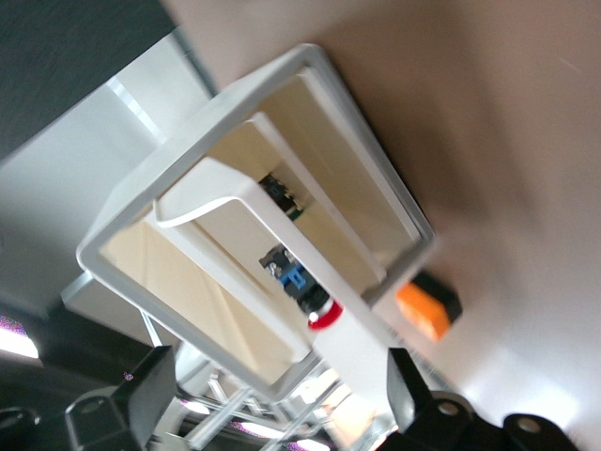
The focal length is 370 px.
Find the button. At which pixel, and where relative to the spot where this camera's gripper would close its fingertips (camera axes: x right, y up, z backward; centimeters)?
[302,290], offset (1.0, 1.1, -14.2)

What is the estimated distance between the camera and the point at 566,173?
0.23m

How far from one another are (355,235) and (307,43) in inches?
8.17

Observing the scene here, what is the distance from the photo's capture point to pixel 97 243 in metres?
0.32

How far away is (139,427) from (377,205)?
0.40 meters

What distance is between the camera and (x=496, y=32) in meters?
0.20

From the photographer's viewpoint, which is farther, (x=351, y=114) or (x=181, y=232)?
(x=351, y=114)

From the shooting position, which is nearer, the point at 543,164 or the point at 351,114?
the point at 543,164

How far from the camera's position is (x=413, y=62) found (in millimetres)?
267

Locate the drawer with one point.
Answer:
(234, 203)

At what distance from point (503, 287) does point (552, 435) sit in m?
0.36

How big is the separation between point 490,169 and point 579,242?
0.268 ft

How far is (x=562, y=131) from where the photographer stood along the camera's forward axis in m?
0.21

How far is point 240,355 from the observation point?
418 mm

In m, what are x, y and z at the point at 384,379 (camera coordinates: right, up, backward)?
(0.073, -0.134, -0.326)

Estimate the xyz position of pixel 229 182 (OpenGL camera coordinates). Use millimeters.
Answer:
(-46, 29, -227)

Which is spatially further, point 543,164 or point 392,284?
point 392,284

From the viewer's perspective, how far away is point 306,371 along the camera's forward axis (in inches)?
17.60

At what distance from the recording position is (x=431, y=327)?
57.6 cm
